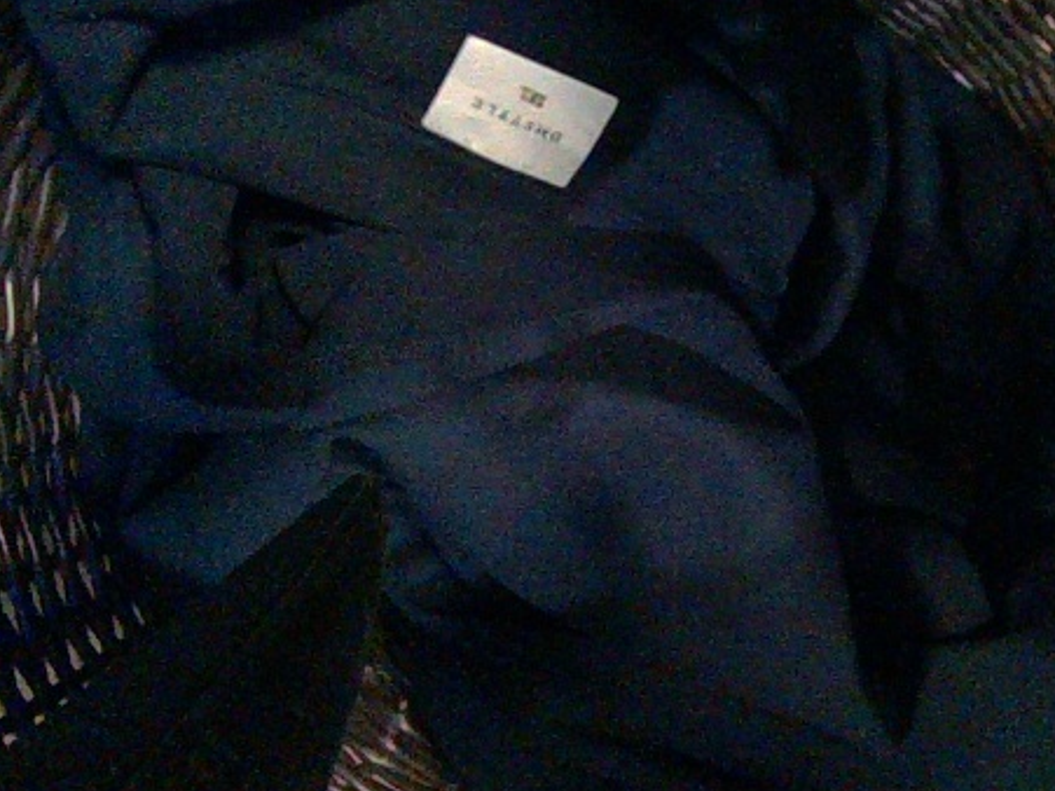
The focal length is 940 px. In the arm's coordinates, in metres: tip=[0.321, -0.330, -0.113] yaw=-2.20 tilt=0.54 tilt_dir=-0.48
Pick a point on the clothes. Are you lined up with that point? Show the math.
Clothes: pixel (614, 417)
Going straight down, the gripper lands at: (738, 391)
Error right in the picture ≈ -0.027 m
Error up in the picture ≈ -0.005 m
Picture right, in the arm's axes = (cos(yaw), sin(yaw)) = (cos(-2.20), sin(-2.20)) = (-0.589, -0.808)
Picture up, in the arm's axes = (-sin(yaw), cos(yaw)) = (0.808, -0.589)
Move = error right × picture right + error up × picture up = -0.027 × (-0.589, -0.808) + (-0.005) × (0.808, -0.589) = (0.012, 0.025) m
Goal = tip + move = (0.321, -0.330) + (0.012, 0.025) = (0.333, -0.305) m
Distance to move = √(0.012² + 0.025²) = 0.028 m
Lined up (within 0.02 m)? 0.028 ≥ 0.02, so no
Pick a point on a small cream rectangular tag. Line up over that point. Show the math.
Small cream rectangular tag: pixel (520, 108)
Going straight down, the gripper lands at: (738, 391)
Error right in the picture ≈ -0.050 m
Error up in the picture ≈ 0.063 m
Picture right, in the arm's axes = (cos(yaw), sin(yaw)) = (cos(-2.20), sin(-2.20)) = (-0.589, -0.808)
Picture up, in the arm's axes = (-sin(yaw), cos(yaw)) = (0.808, -0.589)
Move = error right × picture right + error up × picture up = -0.050 × (-0.589, -0.808) + 0.063 × (0.808, -0.589) = (0.080, 0.003) m
Goal = tip + move = (0.321, -0.330) + (0.080, 0.003) = (0.401, -0.327) m
Distance to move = √(0.080² + 0.003²) = 0.080 m
Already lined up (within 0.02 m)? 0.080 ≥ 0.02, so no
